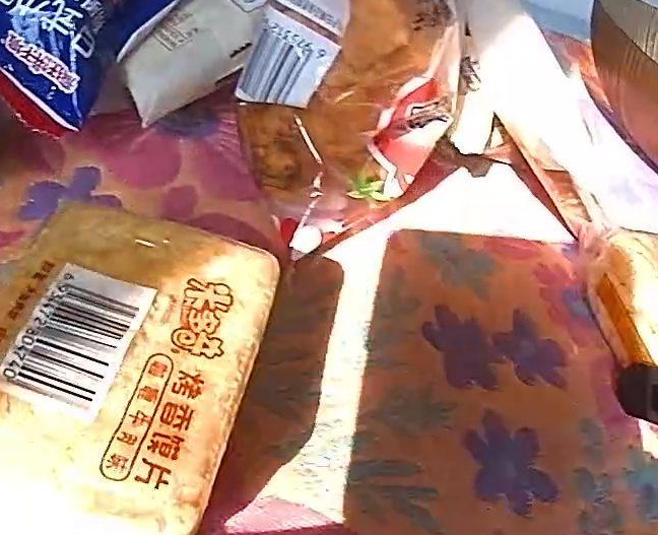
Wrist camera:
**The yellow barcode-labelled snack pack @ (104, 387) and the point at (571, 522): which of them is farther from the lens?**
The point at (571, 522) is more distant.

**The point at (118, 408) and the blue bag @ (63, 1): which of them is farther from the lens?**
The blue bag @ (63, 1) is more distant.

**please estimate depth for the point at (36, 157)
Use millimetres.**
That's 200 mm.

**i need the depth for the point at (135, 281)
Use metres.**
Approximately 0.13 m.

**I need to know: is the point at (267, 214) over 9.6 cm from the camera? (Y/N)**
Y

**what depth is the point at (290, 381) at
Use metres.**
Approximately 0.17 m.

